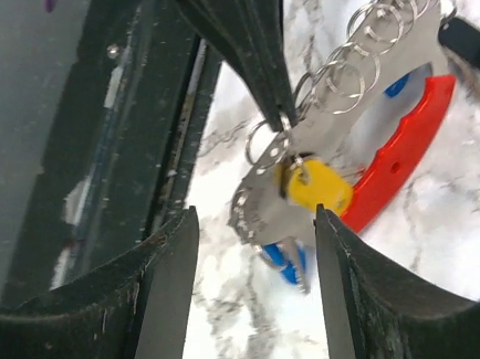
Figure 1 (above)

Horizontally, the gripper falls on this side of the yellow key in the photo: left
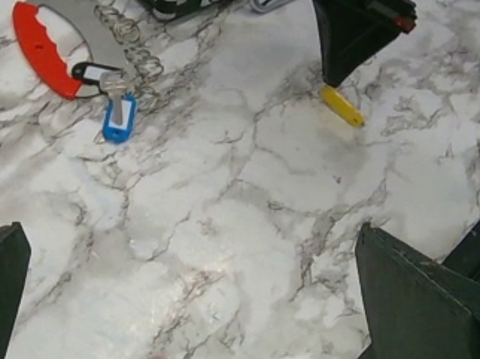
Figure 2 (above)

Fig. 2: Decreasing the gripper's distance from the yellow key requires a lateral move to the right.
